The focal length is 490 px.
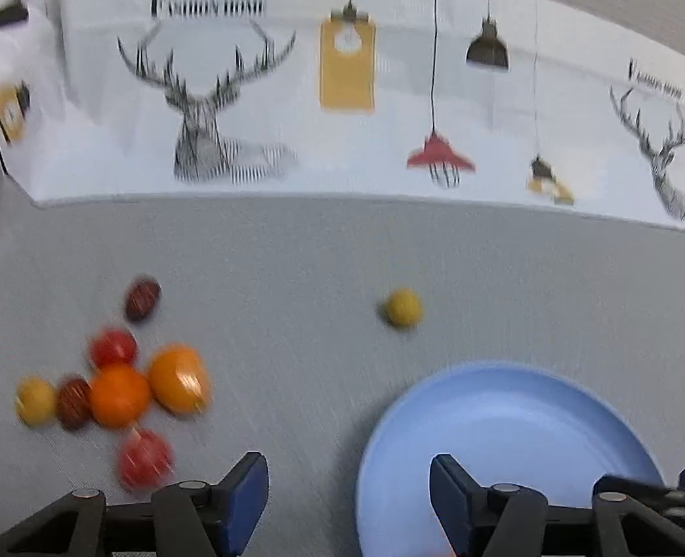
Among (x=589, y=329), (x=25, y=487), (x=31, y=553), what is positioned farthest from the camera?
(x=589, y=329)

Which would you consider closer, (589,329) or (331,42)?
(589,329)

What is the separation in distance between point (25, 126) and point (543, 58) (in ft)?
1.958

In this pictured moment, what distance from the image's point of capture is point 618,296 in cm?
41.7

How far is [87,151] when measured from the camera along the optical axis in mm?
449

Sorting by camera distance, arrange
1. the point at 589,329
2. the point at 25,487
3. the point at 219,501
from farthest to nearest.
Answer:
the point at 589,329 > the point at 25,487 > the point at 219,501

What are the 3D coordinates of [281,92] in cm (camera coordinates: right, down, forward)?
(-6.6, -20.3, 50.2)

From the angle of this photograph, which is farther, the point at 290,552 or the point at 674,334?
the point at 674,334

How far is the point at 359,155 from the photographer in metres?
0.506

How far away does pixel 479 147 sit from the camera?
54.1cm

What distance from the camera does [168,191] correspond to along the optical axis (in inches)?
17.03

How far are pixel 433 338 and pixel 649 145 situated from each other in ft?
1.735

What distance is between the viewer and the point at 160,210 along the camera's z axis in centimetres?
41.0

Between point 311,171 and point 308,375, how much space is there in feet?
0.809

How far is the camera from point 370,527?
0.211 meters

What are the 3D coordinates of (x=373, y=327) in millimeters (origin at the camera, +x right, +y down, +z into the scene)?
(22, 34, 343)

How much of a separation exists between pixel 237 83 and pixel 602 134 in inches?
18.63

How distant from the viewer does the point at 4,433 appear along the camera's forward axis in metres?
0.229

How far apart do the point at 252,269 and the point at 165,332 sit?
88mm

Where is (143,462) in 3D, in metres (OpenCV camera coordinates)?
(-0.098, 0.087, 0.212)

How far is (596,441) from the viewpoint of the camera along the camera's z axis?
0.278 m

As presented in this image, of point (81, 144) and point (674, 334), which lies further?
point (81, 144)

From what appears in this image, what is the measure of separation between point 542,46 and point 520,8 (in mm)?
57
